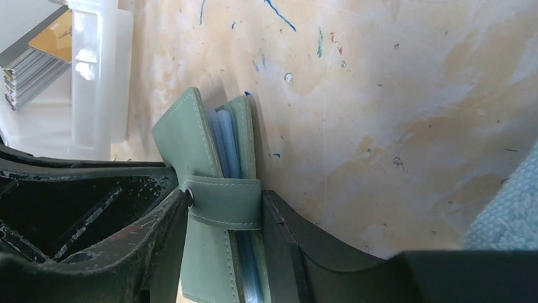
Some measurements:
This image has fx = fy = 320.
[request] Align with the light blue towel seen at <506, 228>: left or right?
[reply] Right
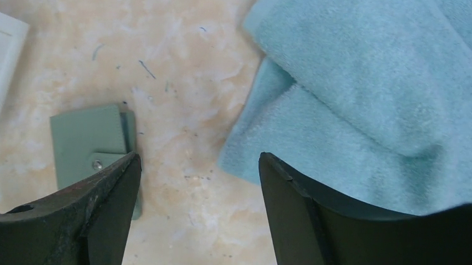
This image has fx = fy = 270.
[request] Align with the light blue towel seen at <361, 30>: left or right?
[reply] Right
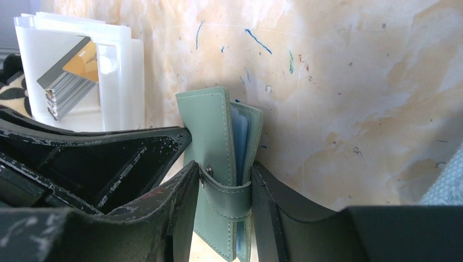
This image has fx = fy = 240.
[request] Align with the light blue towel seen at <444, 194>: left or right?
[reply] Right
